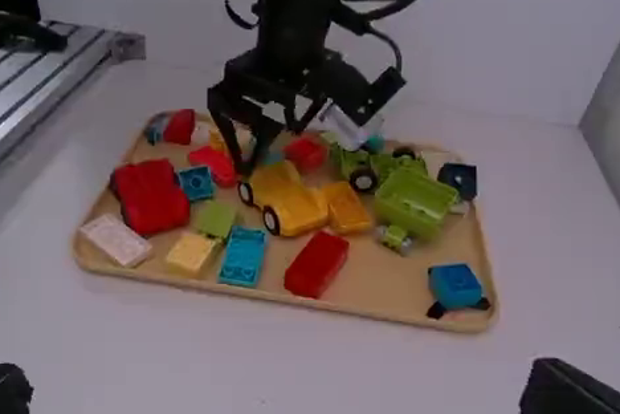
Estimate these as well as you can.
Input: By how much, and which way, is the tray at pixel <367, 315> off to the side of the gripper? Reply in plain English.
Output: Maybe 74 mm to the right.
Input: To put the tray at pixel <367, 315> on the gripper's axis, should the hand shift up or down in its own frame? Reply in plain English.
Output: It's down in the gripper's frame.
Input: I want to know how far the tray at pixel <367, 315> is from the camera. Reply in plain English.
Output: 434 mm or so.
